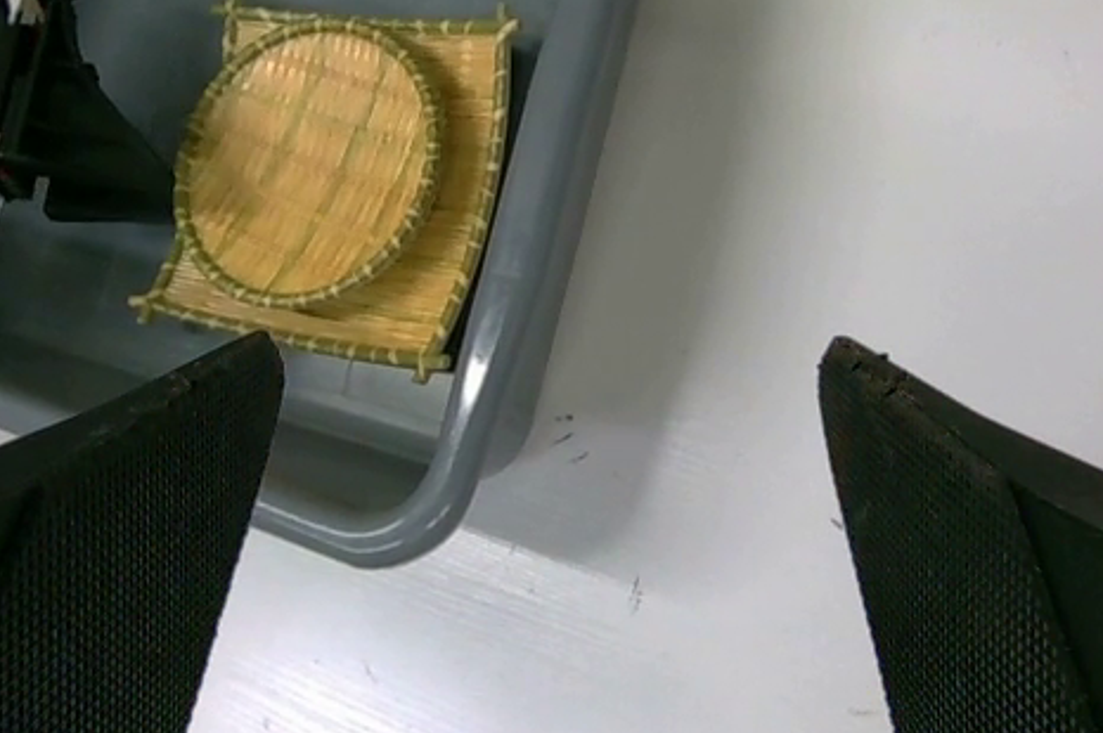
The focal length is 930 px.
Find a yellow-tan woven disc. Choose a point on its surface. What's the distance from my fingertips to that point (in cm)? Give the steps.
Where the fingertips would meet: at (547, 354), depth ≈ 14.9 cm
Yellow-tan woven disc: at (313, 140), depth ≈ 55.8 cm
Ahead = object depth - fingertip depth = 55.8 - 14.9 = 40.9 cm
Right of the fingertips ≈ -15.7 cm
Down from the fingertips ≈ -7.5 cm
Total distance = √(ahead² + right² + down²) = √(40.9² + (-15.7)² + (-7.5)²) = 44.4 cm
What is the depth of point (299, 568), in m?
0.539
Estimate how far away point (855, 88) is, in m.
0.502
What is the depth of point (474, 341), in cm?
37.9
